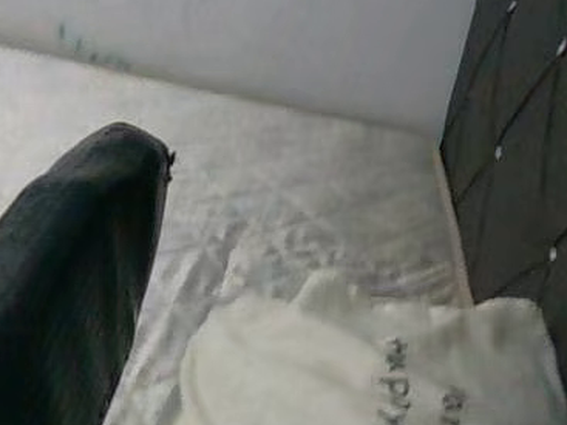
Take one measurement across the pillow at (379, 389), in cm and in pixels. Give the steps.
Actual size ≈ 30.1 cm
Opposite edges: (181, 389), (563, 389)
Size in the image = 563 − 181 = 382 px
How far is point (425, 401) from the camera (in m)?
0.425
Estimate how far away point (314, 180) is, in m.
1.037
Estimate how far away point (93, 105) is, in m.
1.144
